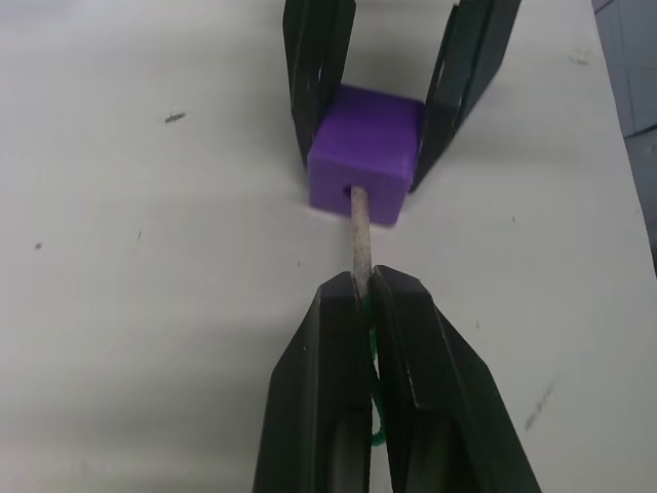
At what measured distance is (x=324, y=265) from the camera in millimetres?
126

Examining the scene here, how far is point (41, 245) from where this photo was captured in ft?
0.422

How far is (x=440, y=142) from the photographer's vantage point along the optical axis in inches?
4.28

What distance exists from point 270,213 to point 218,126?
4.0 centimetres

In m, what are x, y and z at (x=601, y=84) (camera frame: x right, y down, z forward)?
(0.104, -0.061, 0.152)

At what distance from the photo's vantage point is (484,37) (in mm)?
97

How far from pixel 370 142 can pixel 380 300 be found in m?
0.048

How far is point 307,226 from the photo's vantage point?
130 mm

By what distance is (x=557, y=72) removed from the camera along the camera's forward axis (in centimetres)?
15.4

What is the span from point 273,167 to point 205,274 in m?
0.042

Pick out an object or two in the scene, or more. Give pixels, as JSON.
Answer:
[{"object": "lace", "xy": [359, 231]}]

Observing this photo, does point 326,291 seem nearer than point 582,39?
Yes

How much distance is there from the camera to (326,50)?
0.345 ft

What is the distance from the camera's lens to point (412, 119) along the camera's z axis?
115 mm

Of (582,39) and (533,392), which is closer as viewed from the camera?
(533,392)

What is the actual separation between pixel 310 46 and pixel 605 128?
11.3 centimetres

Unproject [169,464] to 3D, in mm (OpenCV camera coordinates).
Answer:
(-43, 59, 107)

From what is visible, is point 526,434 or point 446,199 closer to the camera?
point 526,434
